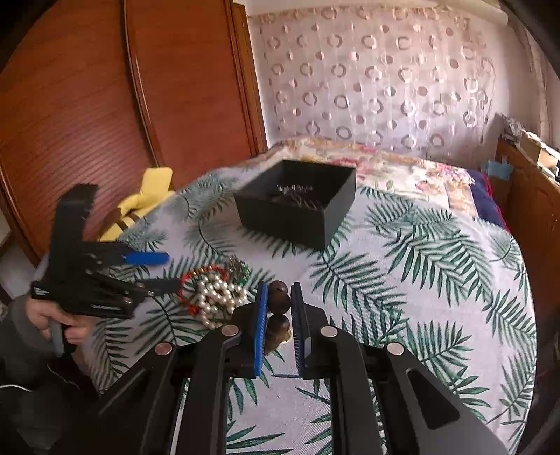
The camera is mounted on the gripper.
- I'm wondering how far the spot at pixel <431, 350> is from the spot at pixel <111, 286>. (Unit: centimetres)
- approx 29.8 cm
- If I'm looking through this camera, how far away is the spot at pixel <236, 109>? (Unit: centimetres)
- Somewhere near 117.5 cm.
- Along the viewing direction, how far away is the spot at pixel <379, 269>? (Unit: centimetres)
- It's about 21.7 cm away.
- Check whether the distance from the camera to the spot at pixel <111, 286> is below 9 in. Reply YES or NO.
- YES
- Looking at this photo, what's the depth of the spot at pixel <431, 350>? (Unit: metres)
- Roughly 0.134 m from the viewpoint.
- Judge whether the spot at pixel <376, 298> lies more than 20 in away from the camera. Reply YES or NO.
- NO
